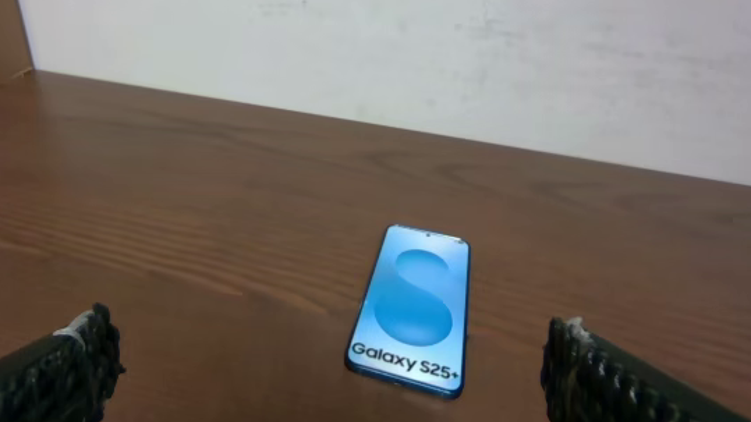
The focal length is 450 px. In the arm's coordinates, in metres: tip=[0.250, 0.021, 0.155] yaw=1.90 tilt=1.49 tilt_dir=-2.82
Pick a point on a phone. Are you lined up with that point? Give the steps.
Phone: pixel (413, 311)
Spot straight below the gripper: below the image
Error right in the image: about 0.072 m
Error up in the image: about 0.167 m
Image right, in the arm's axes = (cos(yaw), sin(yaw)) = (cos(1.90), sin(1.90)) = (-0.323, 0.946)
Image up, in the arm's axes = (-sin(yaw), cos(yaw)) = (-0.946, -0.323)
Move = error right * image right + error up * image up = 0.072 * (-0.323, 0.946) + 0.167 * (-0.946, -0.323) = (-0.181, 0.014) m
New position = tip + move = (0.250, 0.021) + (-0.181, 0.014) = (0.069, 0.035) m
Length of the move = sqrt((-0.181)^2 + 0.014^2) = 0.182 m
Lined up (within 0.02 m)? 0.182 >= 0.02, so no
